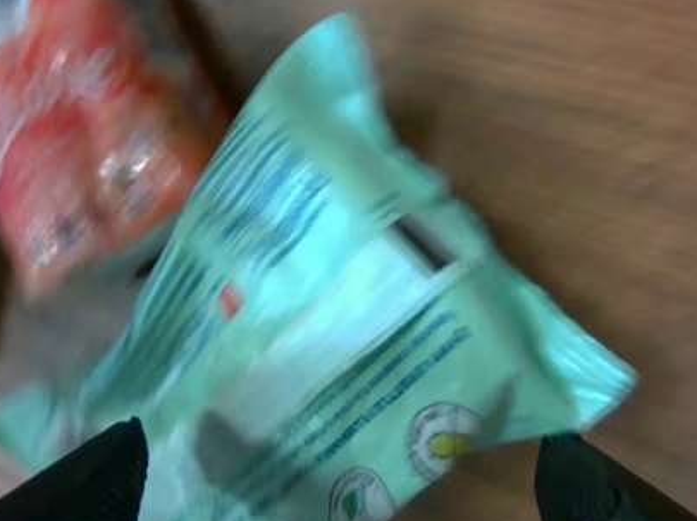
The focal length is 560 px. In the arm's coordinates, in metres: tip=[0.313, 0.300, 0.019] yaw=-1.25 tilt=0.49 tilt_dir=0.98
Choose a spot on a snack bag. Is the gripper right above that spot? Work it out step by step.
Snack bag: pixel (88, 138)
Spot straight below the gripper: (339, 451)
Gap right in the image ≈ -0.050 m
Gap up in the image ≈ 0.055 m
Image right, in the arm's axes = (cos(yaw), sin(yaw)) = (cos(-1.25), sin(-1.25)) = (0.315, -0.949)
Image up, in the arm's axes = (-sin(yaw), cos(yaw)) = (0.949, 0.315)
Move = gap right × image right + gap up × image up = -0.050 × (0.315, -0.949) + 0.055 × (0.949, 0.315) = (0.036, 0.065) m
Goal = tip + move = (0.313, 0.300) + (0.036, 0.065) = (0.349, 0.365) m
Distance to move = √(0.036² + 0.065²) = 0.074 m
Lined up (within 0.02 m)? 0.074 ≥ 0.02, so no
